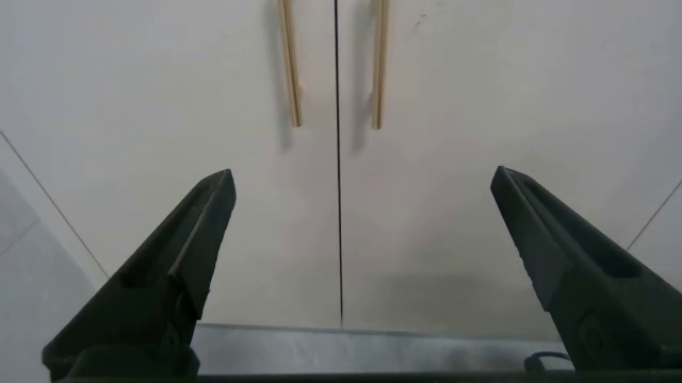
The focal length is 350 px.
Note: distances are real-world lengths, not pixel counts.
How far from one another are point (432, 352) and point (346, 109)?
0.607m

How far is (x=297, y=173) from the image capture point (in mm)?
416

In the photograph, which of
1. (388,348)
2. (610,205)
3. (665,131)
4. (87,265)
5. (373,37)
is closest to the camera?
(373,37)

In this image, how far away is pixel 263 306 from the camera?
2.045ft

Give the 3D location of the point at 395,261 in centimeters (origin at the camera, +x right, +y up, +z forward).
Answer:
(8.4, -9.5, 52.1)

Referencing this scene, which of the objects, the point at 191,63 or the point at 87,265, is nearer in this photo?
the point at 191,63

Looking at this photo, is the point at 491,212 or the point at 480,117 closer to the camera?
the point at 480,117

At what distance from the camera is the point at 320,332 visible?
785 mm

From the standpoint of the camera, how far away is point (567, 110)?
1.132 feet

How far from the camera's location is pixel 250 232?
1.605 ft

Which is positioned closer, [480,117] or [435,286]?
[480,117]

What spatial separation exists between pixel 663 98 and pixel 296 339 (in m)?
0.729

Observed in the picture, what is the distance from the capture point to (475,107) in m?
0.348

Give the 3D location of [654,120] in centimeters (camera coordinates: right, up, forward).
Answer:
(32.1, 7.9, 34.8)

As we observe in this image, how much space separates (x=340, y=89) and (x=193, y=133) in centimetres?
17.1

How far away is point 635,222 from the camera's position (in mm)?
445

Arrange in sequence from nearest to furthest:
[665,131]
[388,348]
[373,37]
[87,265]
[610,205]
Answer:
1. [373,37]
2. [665,131]
3. [610,205]
4. [87,265]
5. [388,348]

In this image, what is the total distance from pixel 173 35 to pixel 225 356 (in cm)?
66.2

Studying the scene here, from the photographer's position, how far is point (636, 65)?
1.026 ft

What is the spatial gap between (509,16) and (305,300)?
1.642ft

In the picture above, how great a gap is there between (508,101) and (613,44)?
0.093 metres

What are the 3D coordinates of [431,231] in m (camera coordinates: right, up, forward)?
(0.125, -0.046, 0.474)

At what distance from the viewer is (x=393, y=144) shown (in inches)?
15.04
